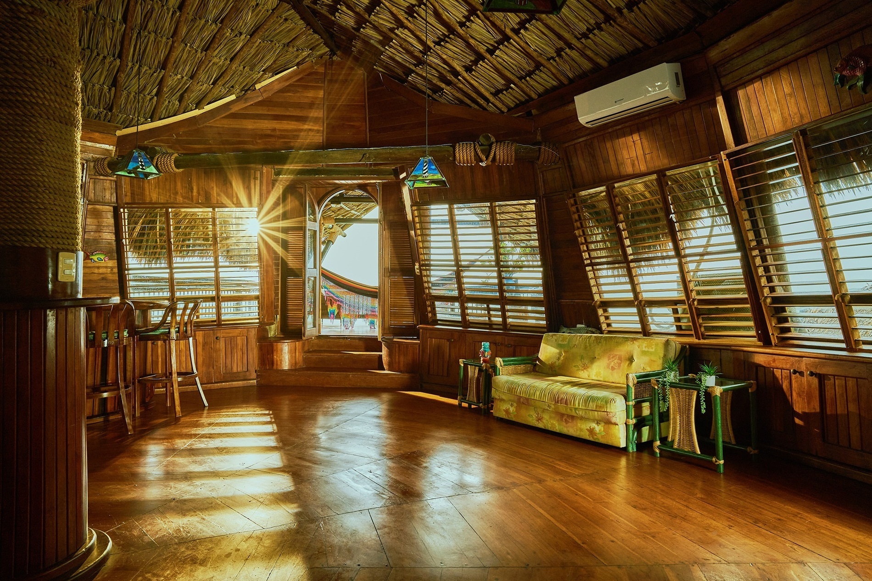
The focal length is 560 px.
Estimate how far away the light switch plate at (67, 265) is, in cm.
261.7
